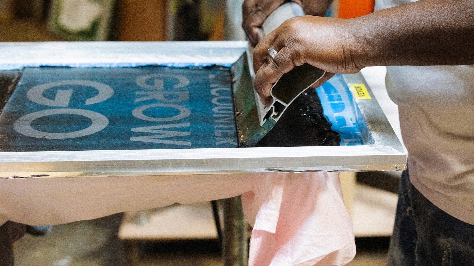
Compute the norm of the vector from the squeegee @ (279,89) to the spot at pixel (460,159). About 25.7 cm.
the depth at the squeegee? About 105.2 cm.
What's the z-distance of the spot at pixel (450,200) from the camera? About 111.3 cm.
